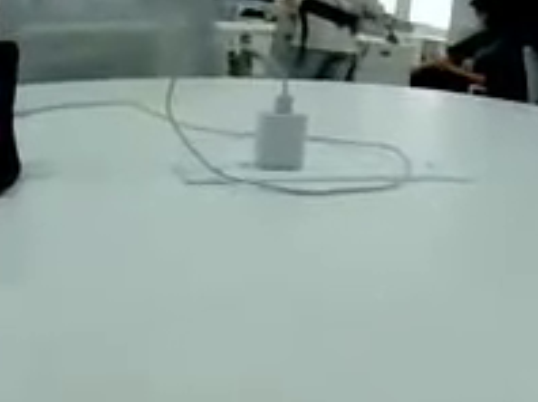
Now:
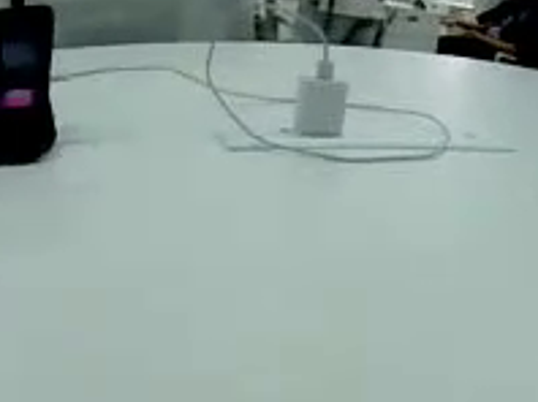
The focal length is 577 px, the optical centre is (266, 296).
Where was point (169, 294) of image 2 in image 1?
[122, 326]
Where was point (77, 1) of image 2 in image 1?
[49, 36]
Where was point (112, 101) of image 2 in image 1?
[75, 136]
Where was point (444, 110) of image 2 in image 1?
[406, 140]
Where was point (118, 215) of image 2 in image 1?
[76, 249]
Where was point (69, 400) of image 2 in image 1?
out of view
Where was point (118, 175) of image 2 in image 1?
[79, 209]
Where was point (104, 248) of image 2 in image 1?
[61, 280]
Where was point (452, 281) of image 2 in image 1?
[407, 309]
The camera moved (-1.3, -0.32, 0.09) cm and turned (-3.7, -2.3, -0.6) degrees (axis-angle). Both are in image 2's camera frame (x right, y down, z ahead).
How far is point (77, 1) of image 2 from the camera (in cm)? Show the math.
Match in image 1: (49, 36)
Lens distortion: too large to triangulate
Depth by eye ≈ 100.6 cm
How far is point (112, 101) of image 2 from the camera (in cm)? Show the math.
Match in image 1: (75, 136)
Lens distortion: too large to triangulate
Depth by eye ≈ 61.2 cm
